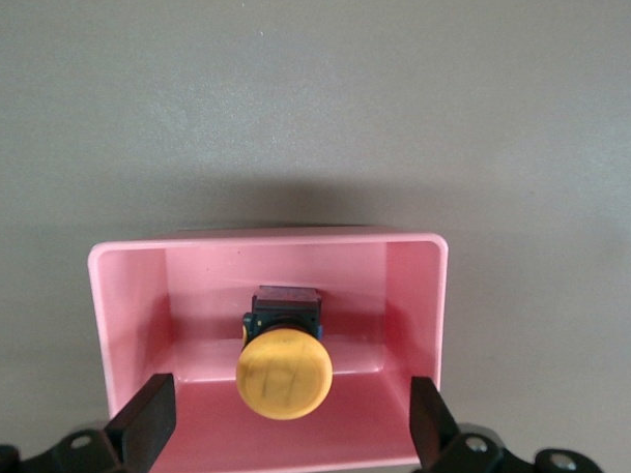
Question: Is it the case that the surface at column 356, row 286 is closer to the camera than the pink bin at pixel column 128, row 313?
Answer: No.

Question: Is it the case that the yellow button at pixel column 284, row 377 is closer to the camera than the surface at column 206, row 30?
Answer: Yes.

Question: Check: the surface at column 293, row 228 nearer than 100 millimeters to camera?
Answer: No.

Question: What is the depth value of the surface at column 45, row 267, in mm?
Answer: 225 millimeters.

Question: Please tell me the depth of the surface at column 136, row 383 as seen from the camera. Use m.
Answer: 0.185 meters.

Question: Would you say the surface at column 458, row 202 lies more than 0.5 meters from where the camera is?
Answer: No.

